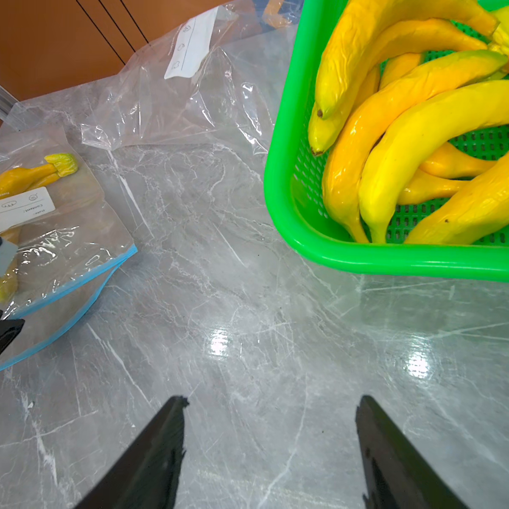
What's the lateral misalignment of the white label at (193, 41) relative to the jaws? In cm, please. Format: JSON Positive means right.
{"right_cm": -9.3}
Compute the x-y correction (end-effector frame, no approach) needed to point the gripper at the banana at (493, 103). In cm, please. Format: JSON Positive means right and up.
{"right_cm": 16.1, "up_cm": 8.4}
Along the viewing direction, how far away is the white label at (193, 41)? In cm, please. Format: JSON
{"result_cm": 33.0}
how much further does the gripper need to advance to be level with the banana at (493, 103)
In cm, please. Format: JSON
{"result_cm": 17.0}
